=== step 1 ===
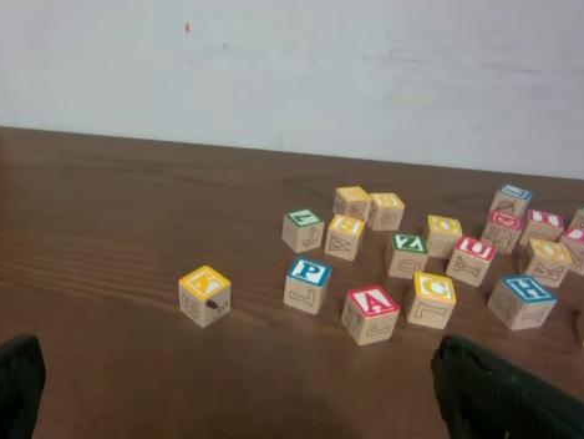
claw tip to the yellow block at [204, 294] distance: 21.0 centimeters
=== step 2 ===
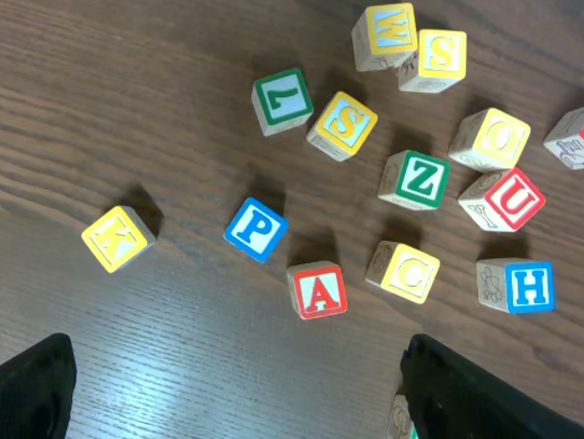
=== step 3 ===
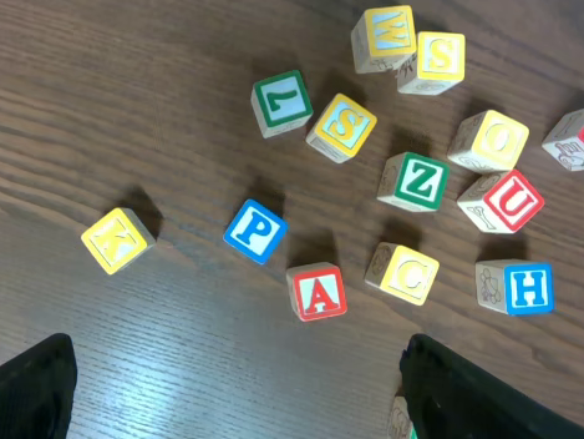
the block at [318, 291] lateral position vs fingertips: right by 5.1 centimeters
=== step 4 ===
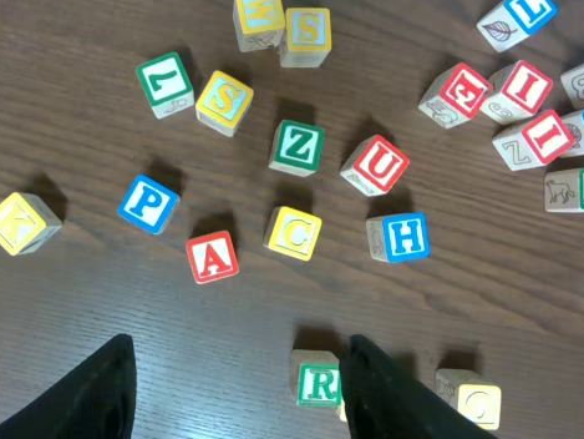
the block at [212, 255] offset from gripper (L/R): left by 1.5 centimeters
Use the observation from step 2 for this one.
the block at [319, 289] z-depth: 24.6 centimeters
